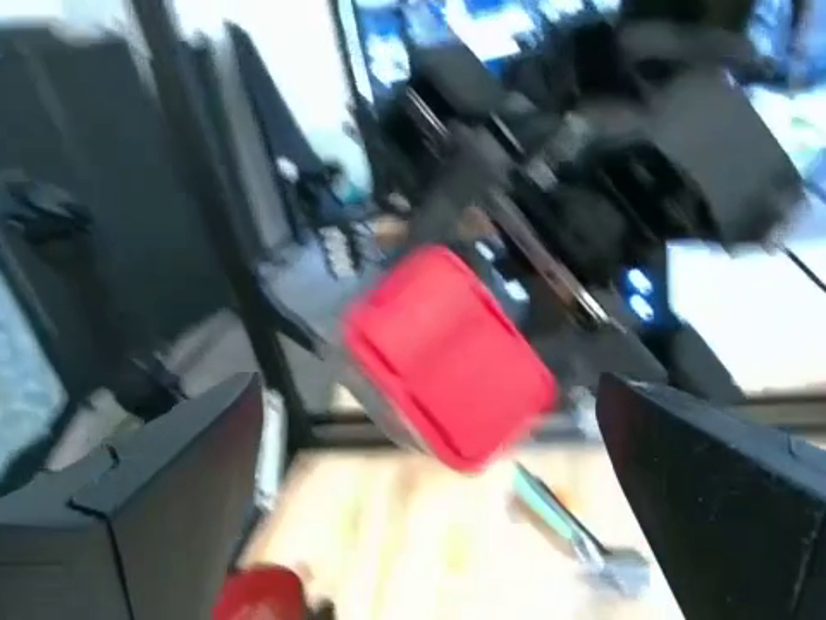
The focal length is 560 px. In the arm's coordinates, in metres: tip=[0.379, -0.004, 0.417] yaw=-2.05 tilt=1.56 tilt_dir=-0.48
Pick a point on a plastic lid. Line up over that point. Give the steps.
Plastic lid: pixel (444, 353)
Going straight down, the gripper lands: below the image
Gap right in the image ≈ 0.001 m
Gap up in the image ≈ 0.061 m
Image right, in the arm's axes = (cos(yaw), sin(yaw)) = (cos(-2.05), sin(-2.05)) = (-0.461, -0.887)
Image up, in the arm's axes = (-sin(yaw), cos(yaw)) = (0.887, -0.461)
Move = gap right × image right + gap up × image up = 0.001 × (-0.461, -0.887) + 0.061 × (0.887, -0.461) = (0.054, -0.029) m
New position = tip + move = (0.379, -0.004) + (0.054, -0.029) = (0.433, -0.033) m
Distance to move = √(0.054² + (-0.029)²) = 0.061 m
Lined up before the move (within 0.02 m)? 0.061 ≥ 0.02, so no
